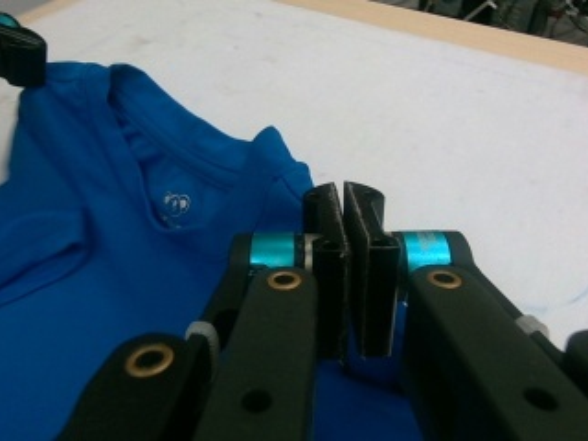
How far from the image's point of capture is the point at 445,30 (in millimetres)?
346

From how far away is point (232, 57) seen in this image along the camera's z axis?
0.361m

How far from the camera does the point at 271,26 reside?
39.1cm

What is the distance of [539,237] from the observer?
0.660ft

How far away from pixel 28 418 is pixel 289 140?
20.6 cm

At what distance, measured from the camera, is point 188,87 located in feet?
1.109

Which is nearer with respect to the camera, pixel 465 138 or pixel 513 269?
pixel 513 269

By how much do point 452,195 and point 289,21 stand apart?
0.872ft

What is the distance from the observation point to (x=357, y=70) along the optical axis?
320 millimetres

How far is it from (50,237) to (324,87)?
0.215 meters

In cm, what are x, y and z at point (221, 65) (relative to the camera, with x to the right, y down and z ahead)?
(-6.4, -13.8, 35.4)

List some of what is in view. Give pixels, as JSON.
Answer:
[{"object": "small neck label", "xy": [177, 201]}]

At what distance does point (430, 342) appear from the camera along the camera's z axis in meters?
0.065

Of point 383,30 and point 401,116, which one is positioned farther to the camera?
point 383,30

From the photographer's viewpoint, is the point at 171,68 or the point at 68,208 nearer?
the point at 68,208

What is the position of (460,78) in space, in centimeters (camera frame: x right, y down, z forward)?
(12.5, -10.7, 29.7)

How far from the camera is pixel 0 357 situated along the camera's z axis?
19.0cm

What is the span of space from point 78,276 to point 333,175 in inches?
6.17
